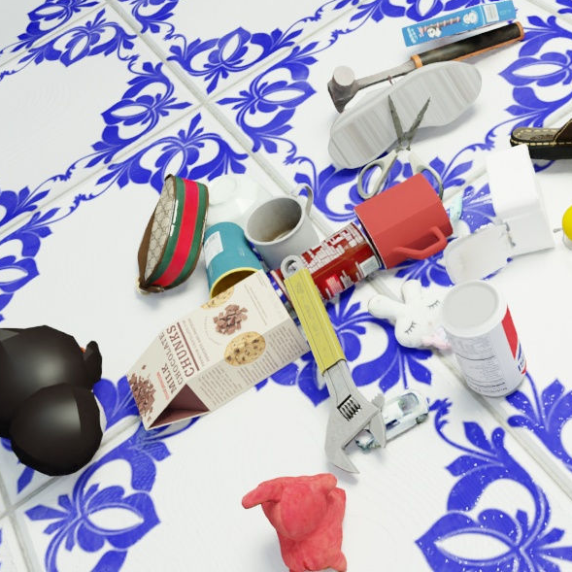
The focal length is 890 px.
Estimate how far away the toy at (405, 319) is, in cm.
104.2
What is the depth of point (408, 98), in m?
1.216
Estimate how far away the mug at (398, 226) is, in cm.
110.7
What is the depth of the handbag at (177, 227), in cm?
121.3
